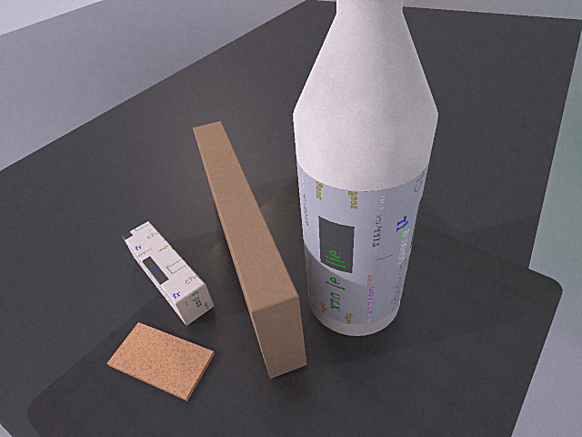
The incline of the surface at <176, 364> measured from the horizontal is 0°.
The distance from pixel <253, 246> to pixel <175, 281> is 84 mm.
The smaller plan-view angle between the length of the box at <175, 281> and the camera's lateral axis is 49°.
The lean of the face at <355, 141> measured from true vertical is 26°.
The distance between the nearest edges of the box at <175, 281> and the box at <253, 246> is 24 mm.
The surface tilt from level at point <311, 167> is 90°.
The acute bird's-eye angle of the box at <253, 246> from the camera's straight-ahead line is 15°.
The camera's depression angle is 43°.
